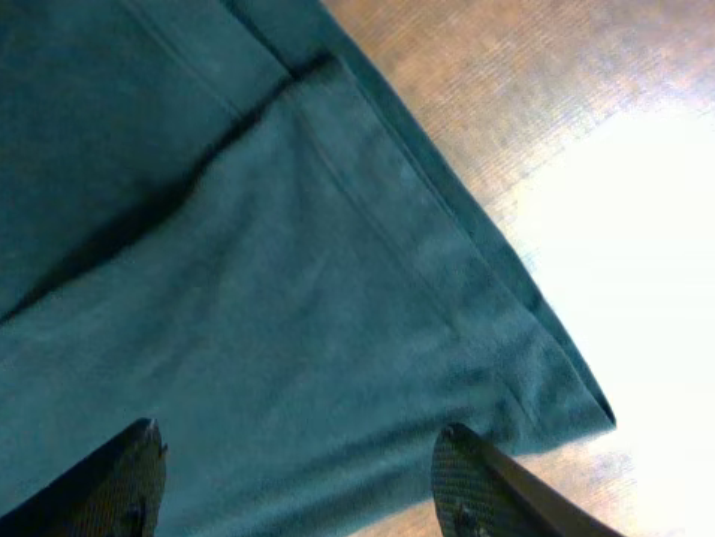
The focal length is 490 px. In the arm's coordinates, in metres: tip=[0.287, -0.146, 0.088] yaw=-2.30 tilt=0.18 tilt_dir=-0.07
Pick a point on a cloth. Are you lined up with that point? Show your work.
Cloth: pixel (160, 231)
Spot straight below the gripper: (327, 284)
Offset right in the image ≈ -0.065 m
Offset up in the image ≈ 0.019 m
Image right, in the arm's axes = (cos(yaw), sin(yaw)) = (cos(-2.30), sin(-2.30)) = (-0.666, -0.746)
Image up, in the arm's axes = (-sin(yaw), cos(yaw)) = (0.746, -0.666)
Move = offset right × image right + offset up × image up = -0.065 × (-0.666, -0.746) + 0.019 × (0.746, -0.666) = (0.057, 0.036) m
Target = tip + move = (0.287, -0.146) + (0.057, 0.036) = (0.344, -0.110) m
Distance to move = √(0.057² + 0.036²) = 0.067 m
Lined up (within 0.02 m)? 0.067 ≥ 0.02, so no
